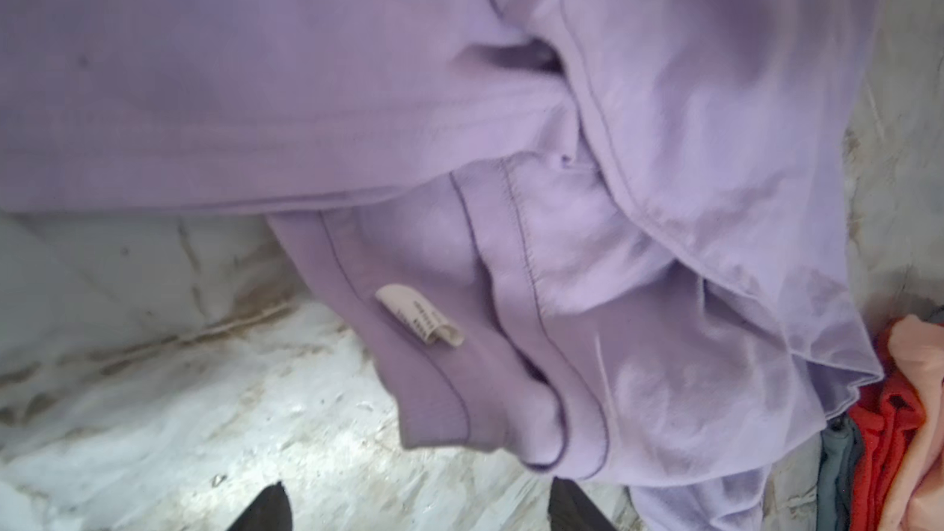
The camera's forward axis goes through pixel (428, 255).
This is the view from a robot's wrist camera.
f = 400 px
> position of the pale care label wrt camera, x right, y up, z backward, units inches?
[-0.3, -0.2, -4.7]
